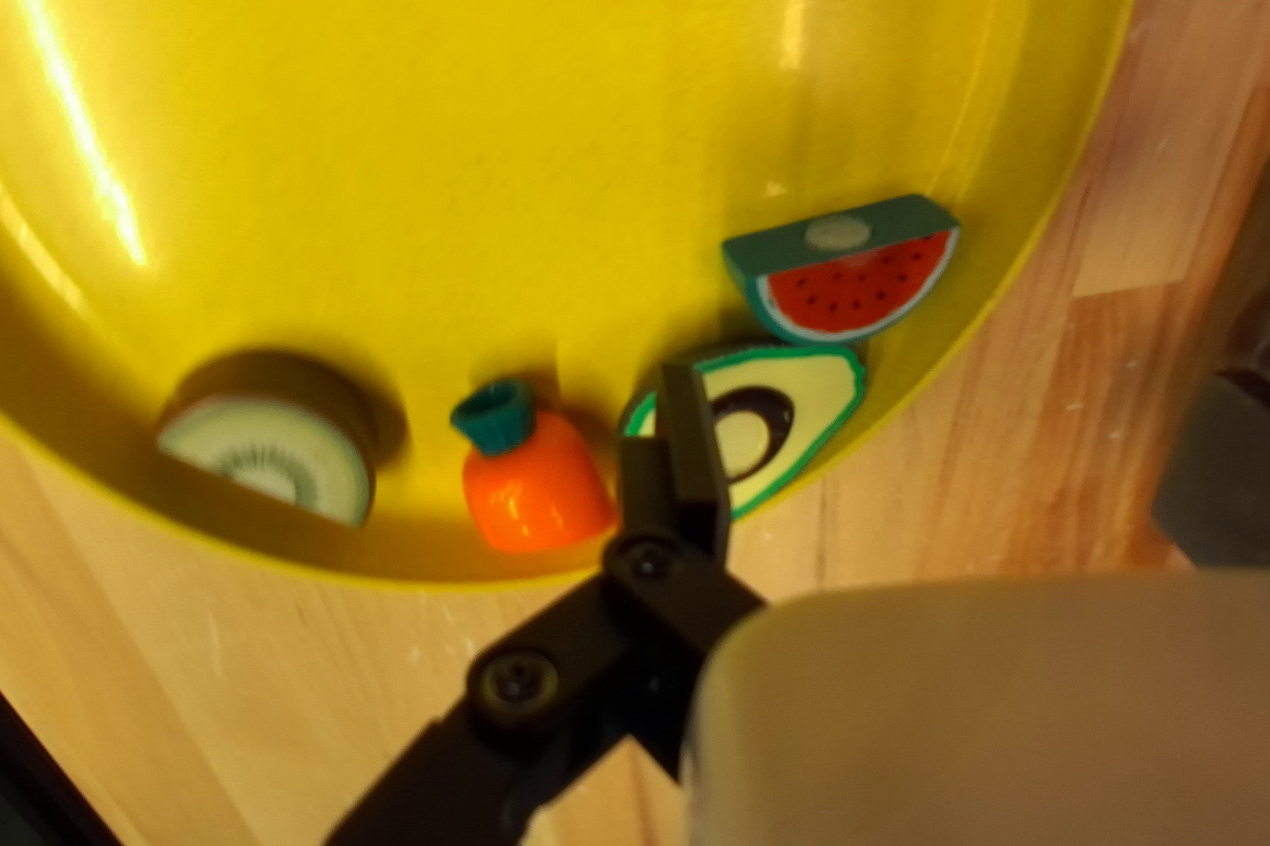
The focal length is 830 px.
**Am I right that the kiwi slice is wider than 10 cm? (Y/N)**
N

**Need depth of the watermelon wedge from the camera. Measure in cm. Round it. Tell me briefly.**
Its depth is about 19 cm.

